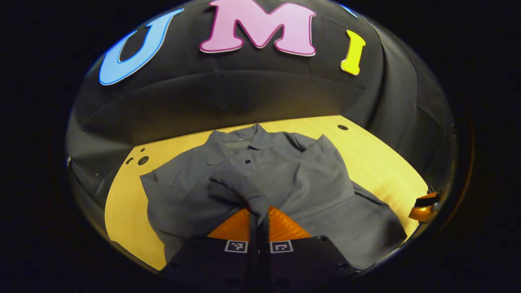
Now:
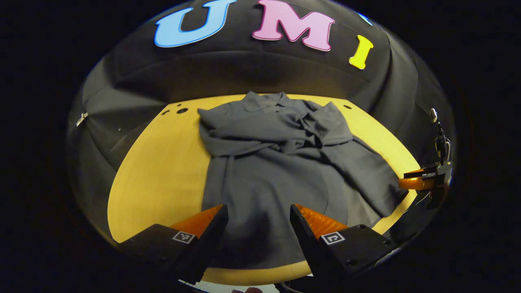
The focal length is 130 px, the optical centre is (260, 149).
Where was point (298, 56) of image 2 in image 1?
[272, 69]
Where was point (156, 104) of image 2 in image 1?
[123, 147]
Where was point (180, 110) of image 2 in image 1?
[141, 158]
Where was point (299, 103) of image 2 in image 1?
[279, 140]
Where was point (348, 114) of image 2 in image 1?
[343, 139]
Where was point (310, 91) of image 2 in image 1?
[295, 113]
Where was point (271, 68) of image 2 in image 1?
[236, 93]
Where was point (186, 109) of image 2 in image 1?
[147, 157]
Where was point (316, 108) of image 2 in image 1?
[304, 146]
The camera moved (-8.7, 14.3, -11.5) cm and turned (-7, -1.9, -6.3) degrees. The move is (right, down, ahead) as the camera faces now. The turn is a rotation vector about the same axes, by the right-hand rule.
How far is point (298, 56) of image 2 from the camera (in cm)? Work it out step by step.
In image 1: (272, 69)
Lens distortion: too large to triangulate
Depth by eye ≈ 41.0 cm
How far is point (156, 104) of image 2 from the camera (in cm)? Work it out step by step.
In image 1: (123, 147)
Lens distortion: too large to triangulate
Depth by eye ≈ 48.5 cm
